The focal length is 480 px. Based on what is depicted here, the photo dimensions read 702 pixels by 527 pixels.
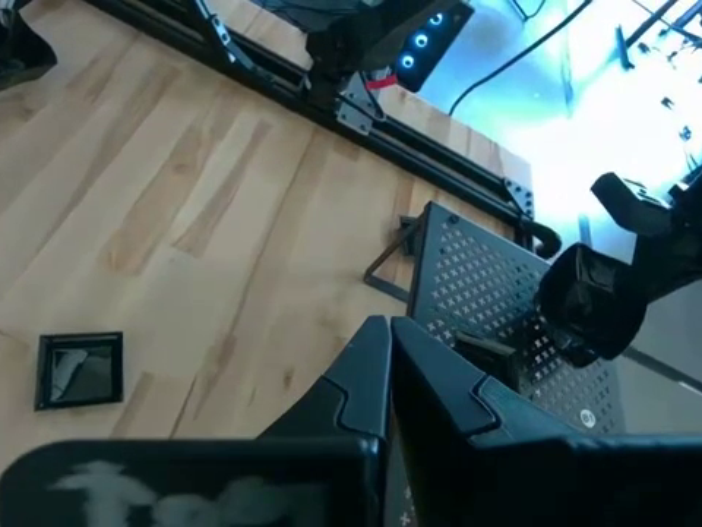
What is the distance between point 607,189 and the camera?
34.9 cm

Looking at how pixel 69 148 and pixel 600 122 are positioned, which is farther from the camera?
pixel 600 122

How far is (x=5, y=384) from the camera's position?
37.6 centimetres

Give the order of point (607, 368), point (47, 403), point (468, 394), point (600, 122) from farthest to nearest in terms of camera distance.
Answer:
point (600, 122) > point (607, 368) > point (47, 403) > point (468, 394)

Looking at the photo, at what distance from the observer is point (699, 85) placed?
3.81m

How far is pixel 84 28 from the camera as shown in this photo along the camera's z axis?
1.929ft

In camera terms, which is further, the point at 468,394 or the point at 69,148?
the point at 69,148

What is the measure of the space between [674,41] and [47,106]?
4870 mm

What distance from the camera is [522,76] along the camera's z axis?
3103 millimetres

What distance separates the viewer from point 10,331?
1.296 ft

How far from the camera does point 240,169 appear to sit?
58.3 centimetres

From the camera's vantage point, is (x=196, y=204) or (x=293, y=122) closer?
(x=196, y=204)

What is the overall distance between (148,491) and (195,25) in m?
0.73

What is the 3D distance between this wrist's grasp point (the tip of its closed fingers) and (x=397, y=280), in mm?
494

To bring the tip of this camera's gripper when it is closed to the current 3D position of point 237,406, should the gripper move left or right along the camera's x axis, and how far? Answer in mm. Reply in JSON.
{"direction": "left", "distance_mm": 117}

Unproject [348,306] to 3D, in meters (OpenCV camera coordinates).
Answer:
(-0.003, 0.050, 0.551)

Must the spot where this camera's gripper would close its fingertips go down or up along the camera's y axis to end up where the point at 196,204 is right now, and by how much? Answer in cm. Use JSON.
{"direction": "up", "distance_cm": 8.4}

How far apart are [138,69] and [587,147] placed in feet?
9.89

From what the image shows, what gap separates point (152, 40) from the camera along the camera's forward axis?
628 mm

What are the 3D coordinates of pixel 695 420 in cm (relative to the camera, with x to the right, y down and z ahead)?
(155.9, 71.2, 212.5)

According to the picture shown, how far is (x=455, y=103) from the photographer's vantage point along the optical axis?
2.59 metres

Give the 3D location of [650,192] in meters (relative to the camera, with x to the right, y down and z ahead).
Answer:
(0.220, -0.052, 0.345)

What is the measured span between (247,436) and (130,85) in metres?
0.44

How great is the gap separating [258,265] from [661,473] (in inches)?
19.96

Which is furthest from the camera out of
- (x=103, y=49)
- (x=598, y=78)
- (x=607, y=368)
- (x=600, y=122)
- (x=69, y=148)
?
(x=598, y=78)

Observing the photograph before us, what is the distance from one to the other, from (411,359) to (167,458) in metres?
0.05

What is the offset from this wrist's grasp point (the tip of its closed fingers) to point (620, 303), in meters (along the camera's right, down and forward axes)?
(0.223, 0.017, 0.300)
